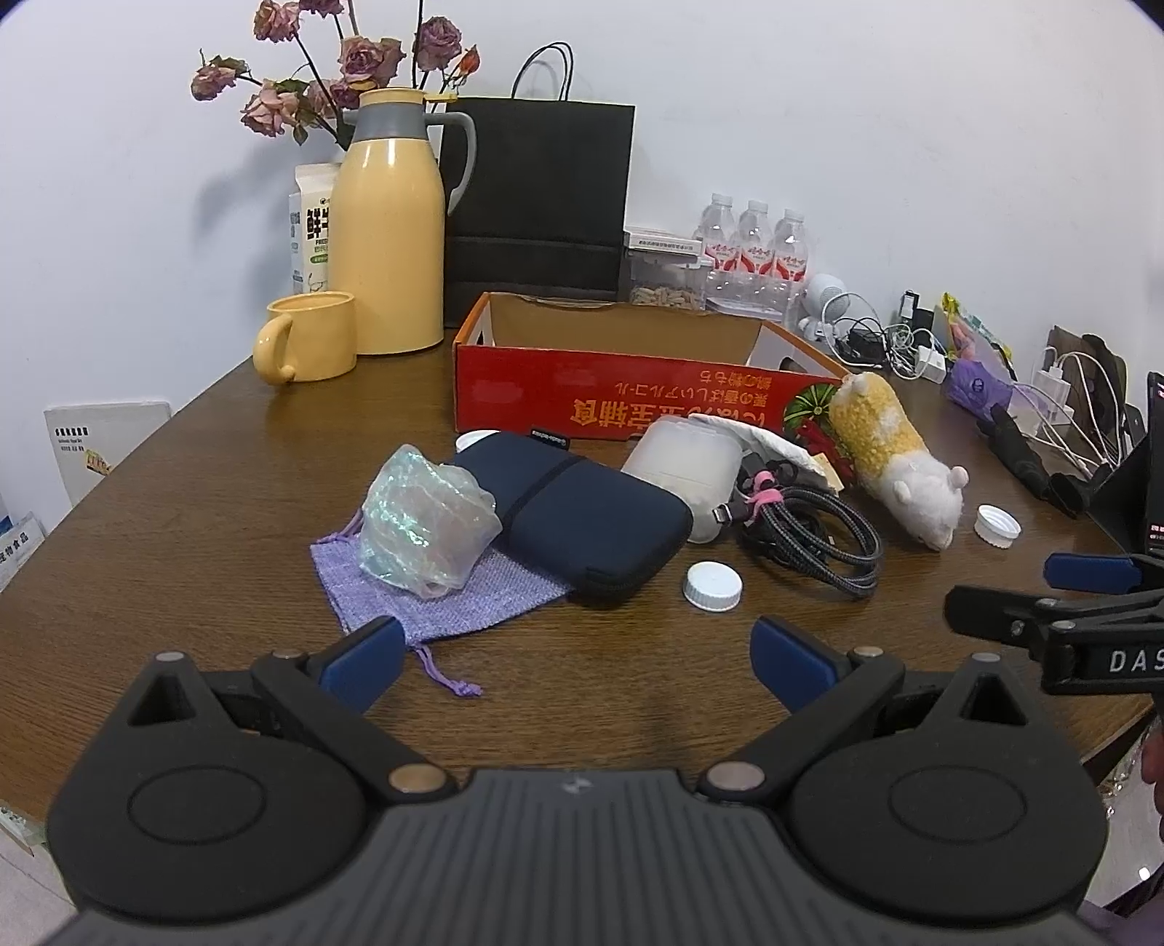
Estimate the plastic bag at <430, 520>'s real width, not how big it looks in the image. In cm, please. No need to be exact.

6 cm.

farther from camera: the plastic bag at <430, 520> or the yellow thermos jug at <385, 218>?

The yellow thermos jug.

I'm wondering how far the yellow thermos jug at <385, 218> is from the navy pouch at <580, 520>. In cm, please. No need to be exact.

45 cm.

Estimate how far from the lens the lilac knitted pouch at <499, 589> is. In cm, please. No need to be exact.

25 cm.

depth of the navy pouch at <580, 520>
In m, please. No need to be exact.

0.26 m.

